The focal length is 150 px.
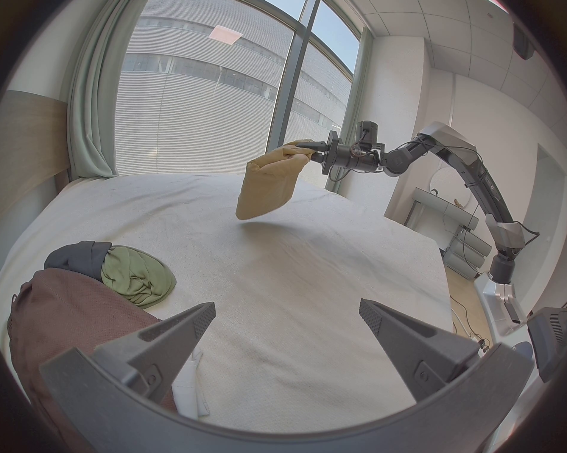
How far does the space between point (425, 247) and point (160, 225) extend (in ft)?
3.770

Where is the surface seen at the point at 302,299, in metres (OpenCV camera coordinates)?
(0.034, 0.133, 0.262)

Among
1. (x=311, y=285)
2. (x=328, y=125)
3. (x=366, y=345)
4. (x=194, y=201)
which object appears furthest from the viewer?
(x=328, y=125)

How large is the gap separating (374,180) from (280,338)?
210.9cm

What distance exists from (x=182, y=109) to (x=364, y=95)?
2.148m

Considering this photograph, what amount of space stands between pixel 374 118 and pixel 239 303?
7.759 feet

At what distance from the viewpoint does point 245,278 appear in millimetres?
277

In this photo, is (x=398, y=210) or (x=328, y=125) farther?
(x=398, y=210)

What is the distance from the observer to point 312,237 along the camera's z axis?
1.573ft

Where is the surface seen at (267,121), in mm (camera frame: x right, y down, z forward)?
(-156, -1001, 1300)

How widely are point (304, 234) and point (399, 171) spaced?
330 mm

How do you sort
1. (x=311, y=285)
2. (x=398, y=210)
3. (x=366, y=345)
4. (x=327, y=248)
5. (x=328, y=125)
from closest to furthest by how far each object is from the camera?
1. (x=366, y=345)
2. (x=311, y=285)
3. (x=327, y=248)
4. (x=328, y=125)
5. (x=398, y=210)

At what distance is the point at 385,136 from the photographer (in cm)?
153.3

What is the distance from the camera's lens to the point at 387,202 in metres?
1.719

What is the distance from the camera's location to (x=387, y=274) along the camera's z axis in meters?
0.380

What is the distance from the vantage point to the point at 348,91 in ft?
5.200

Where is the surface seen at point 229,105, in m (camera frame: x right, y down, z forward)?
(-0.442, -0.983, 1.018)

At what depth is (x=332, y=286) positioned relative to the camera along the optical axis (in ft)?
1.008

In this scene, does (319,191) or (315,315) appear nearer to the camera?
(315,315)

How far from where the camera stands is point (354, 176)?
6.329ft

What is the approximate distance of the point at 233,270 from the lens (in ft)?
0.938

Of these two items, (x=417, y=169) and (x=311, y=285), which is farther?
(x=417, y=169)

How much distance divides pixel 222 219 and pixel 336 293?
0.367 m
